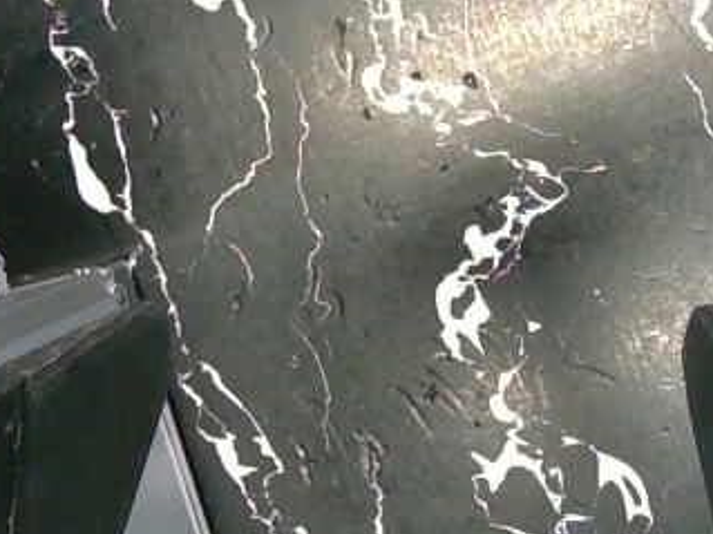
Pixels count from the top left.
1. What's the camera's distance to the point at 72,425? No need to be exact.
119 mm
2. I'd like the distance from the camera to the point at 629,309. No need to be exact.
261 mm
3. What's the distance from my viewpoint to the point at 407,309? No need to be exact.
277 mm
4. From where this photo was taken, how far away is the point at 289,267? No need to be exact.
282 mm
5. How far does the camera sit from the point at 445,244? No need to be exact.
270 mm
